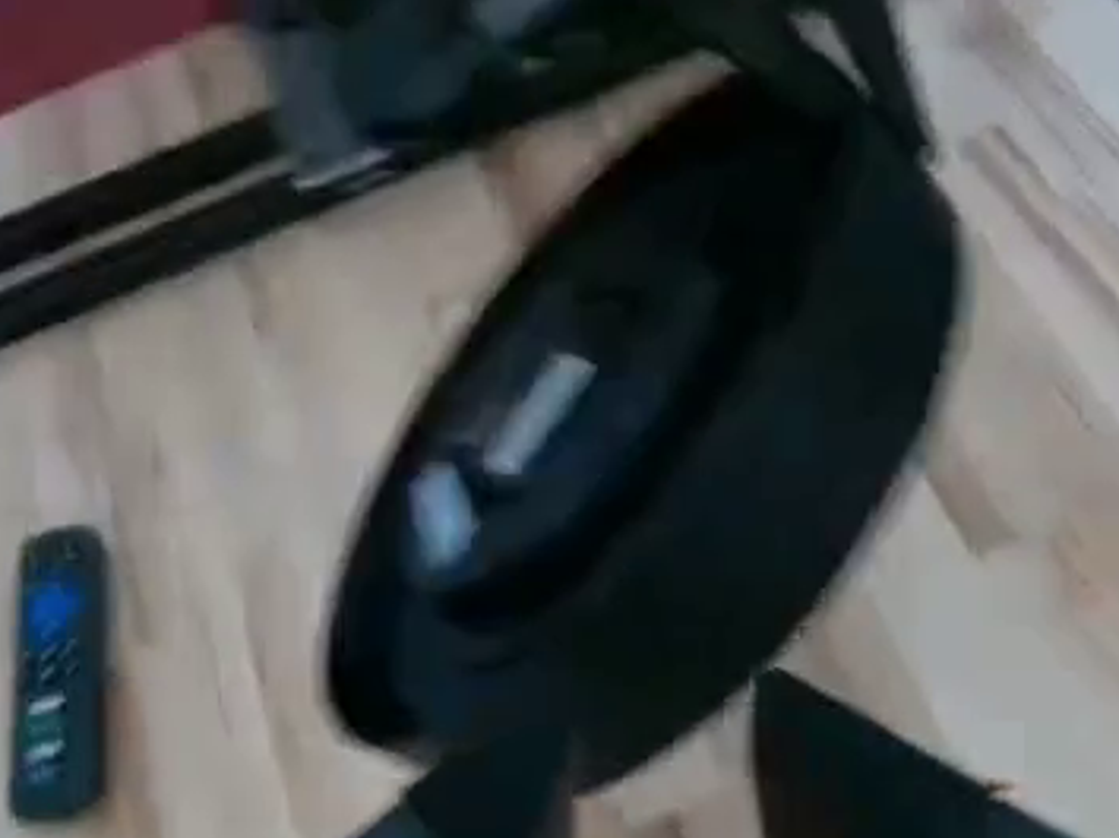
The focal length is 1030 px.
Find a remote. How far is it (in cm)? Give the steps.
Pixel: (61, 564)
Endpoints: (16, 673), (102, 676)
Size in the image = sqrt((102 - 16)^2 + (676 - 673)^2) = 86 px
Real size ≈ 4.5 cm
Depth = focal length * real size / size in the image = 1030 * 4.5 / 86 = 53.9 cm
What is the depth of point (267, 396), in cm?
58.5
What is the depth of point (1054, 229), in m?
0.55
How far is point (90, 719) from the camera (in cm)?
49.2
